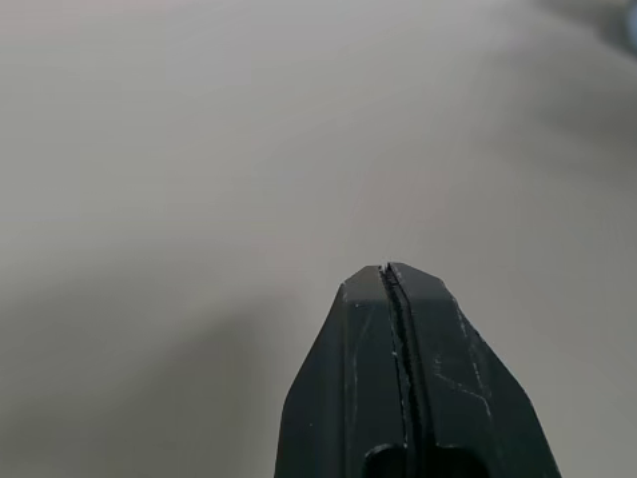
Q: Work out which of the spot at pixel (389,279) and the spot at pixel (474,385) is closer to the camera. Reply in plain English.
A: The spot at pixel (474,385) is the nearer one.
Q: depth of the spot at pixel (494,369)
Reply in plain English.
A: Somewhere near 6.6cm.
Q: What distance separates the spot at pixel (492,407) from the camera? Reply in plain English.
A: Roughly 6.1cm from the viewpoint.
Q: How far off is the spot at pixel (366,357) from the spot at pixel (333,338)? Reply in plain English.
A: I'd say 0.7cm.
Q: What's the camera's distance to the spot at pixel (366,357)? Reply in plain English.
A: About 6.7cm.
